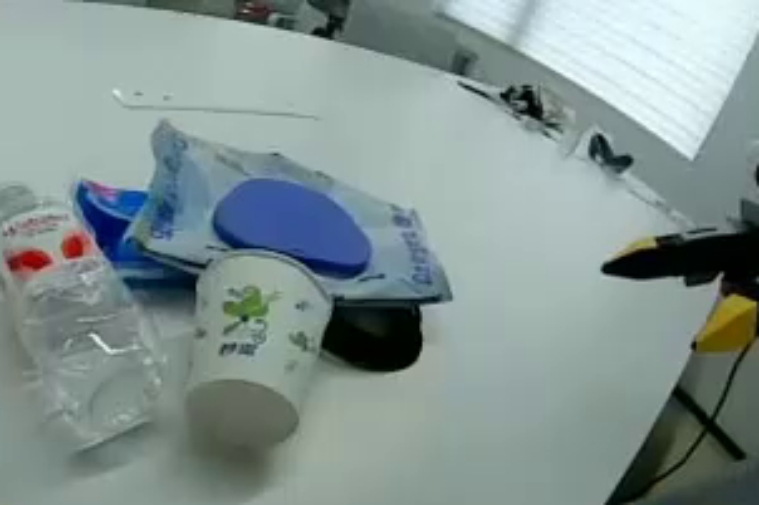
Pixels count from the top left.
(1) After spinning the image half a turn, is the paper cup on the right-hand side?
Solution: Yes.
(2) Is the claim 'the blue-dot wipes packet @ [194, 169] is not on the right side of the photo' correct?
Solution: Yes.
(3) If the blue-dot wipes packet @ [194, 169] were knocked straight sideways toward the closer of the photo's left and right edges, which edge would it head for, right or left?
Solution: Left.
